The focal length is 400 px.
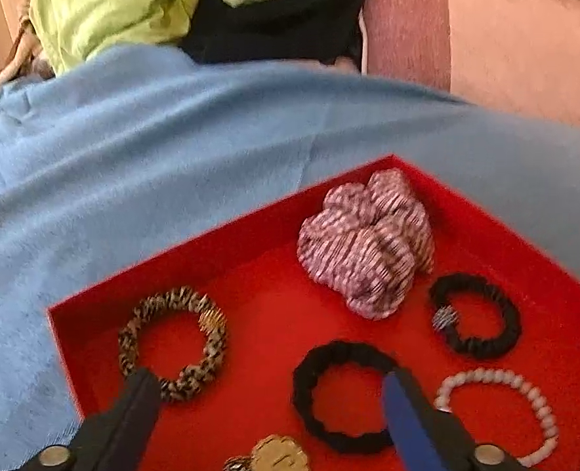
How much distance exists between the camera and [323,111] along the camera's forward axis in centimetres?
39.1

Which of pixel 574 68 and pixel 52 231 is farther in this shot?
pixel 574 68

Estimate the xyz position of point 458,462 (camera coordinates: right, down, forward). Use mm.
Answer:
(37, 47, 70)

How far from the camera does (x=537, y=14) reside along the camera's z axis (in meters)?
0.39

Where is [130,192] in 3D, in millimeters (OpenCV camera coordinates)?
(-115, -32, 274)

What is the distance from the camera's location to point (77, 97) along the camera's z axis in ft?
1.38

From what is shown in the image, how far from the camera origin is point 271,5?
1.525ft

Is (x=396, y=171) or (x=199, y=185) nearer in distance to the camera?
(x=396, y=171)

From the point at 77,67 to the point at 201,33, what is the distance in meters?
0.17

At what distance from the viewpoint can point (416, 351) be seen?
189 millimetres

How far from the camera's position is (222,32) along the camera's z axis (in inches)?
19.00

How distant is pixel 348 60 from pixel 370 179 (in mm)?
337

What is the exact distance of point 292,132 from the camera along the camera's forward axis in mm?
356

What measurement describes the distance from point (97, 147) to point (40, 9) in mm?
346

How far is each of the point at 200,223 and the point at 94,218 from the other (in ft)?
0.25

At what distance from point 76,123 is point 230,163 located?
0.590 ft

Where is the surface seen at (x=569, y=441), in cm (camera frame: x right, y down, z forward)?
(14.0, 9.7, 14.3)

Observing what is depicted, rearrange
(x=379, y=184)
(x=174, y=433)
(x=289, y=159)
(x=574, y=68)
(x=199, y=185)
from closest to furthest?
(x=174, y=433) → (x=379, y=184) → (x=199, y=185) → (x=289, y=159) → (x=574, y=68)

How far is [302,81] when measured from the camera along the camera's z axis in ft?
1.34

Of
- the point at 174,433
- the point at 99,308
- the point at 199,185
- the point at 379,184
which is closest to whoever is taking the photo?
the point at 174,433

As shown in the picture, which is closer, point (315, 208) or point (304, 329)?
point (304, 329)

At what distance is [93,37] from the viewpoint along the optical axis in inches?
16.71

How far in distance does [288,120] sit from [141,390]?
1.048 feet
